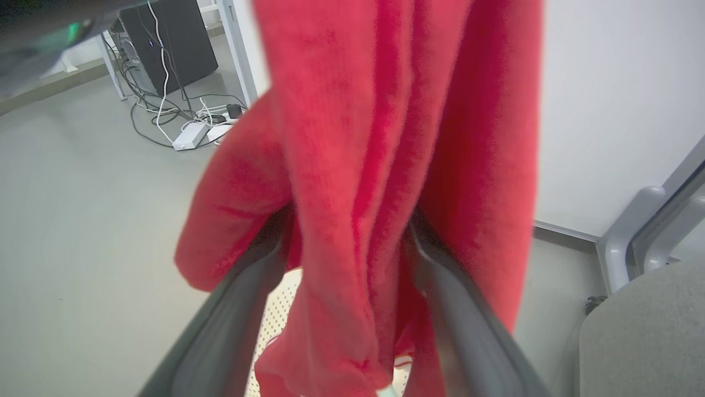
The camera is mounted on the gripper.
From the camera's point of view, which is nearer: the spot at pixel (52,133) or the spot at pixel (106,151)? -> spot at pixel (106,151)
Pick the farther one: the spot at pixel (576,328) or the spot at pixel (62,246). -> spot at pixel (62,246)
Tell me how far it is between the spot at pixel (164,164) and the spot at pixel (81,280). (Unit: mm) A rough figure will do. Number only. -> 504
Can you tell how far the spot at pixel (81,280) is from the camera, in mm? A rough figure will do. Number only. -> 673
Which has the lower depth value, the spot at pixel (164,164) or the spot at pixel (148,105)? -> spot at pixel (164,164)
From the spot at pixel (576,328), how far is the spot at pixel (148,105), in mm? A rough figure will do. Number only. -> 1998
